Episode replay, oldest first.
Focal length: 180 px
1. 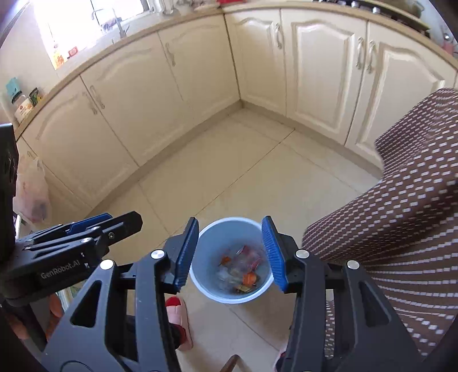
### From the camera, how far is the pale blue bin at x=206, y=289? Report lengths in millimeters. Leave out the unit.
391

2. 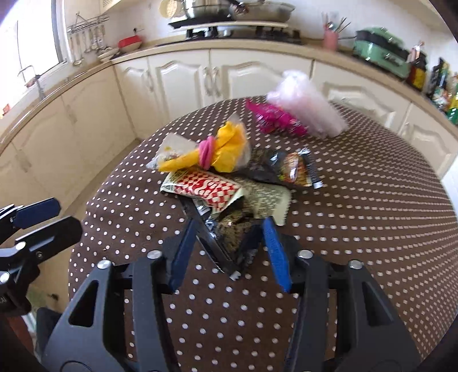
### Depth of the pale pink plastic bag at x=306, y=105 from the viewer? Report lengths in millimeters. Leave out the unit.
173

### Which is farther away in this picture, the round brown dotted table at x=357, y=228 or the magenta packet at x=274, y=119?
magenta packet

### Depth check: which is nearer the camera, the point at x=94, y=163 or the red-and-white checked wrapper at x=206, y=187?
red-and-white checked wrapper at x=206, y=187

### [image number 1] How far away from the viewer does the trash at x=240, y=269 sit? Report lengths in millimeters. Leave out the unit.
572

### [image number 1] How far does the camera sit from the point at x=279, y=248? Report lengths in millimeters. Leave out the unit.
81

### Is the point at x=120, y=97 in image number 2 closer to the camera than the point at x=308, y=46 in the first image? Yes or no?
No.

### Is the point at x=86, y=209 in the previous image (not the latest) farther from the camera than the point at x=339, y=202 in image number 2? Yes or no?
Yes.

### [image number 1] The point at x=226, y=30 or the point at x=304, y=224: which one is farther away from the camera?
point at x=226, y=30

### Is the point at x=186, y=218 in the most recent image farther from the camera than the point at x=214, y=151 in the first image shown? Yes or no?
No.

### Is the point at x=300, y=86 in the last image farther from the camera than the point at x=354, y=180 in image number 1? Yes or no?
No.

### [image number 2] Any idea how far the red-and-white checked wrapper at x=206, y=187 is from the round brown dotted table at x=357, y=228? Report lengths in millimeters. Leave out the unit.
141

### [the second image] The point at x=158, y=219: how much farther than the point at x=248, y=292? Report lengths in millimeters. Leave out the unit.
39

